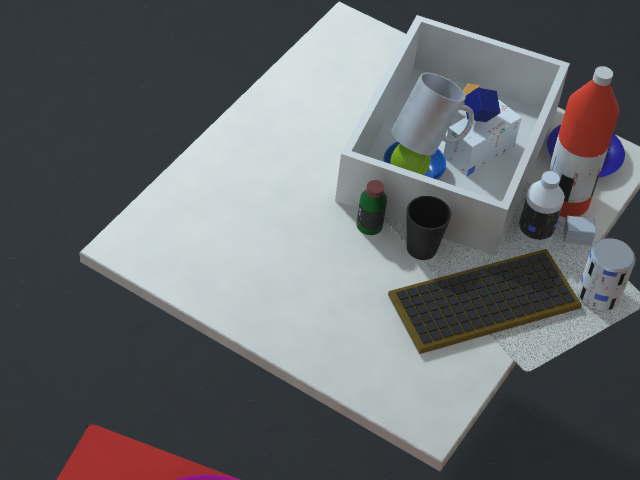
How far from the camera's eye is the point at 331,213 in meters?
2.590

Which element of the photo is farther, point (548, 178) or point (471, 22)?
point (471, 22)

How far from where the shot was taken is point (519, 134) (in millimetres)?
2749

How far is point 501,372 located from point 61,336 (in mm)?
1405

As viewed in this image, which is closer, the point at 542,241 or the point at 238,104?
the point at 542,241

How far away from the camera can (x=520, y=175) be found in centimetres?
251.7

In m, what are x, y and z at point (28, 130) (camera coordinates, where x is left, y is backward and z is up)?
(0.771, -3.895, 0.290)

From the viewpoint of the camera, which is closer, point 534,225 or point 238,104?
point 534,225

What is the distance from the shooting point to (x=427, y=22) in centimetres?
275.7

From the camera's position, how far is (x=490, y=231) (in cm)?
251.5

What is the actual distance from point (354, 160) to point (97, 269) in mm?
474

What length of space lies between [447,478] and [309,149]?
38.44 inches

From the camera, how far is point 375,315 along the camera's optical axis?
96.47 inches

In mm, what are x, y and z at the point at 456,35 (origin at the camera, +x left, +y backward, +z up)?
(-255, -2749, 382)

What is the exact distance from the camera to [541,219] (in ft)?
8.286

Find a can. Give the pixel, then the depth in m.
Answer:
(606, 274), 2.418 m

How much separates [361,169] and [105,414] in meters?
1.112

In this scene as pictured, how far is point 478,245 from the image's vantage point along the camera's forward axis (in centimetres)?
255.1

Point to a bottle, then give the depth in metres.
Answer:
[372,208], 2.511 metres
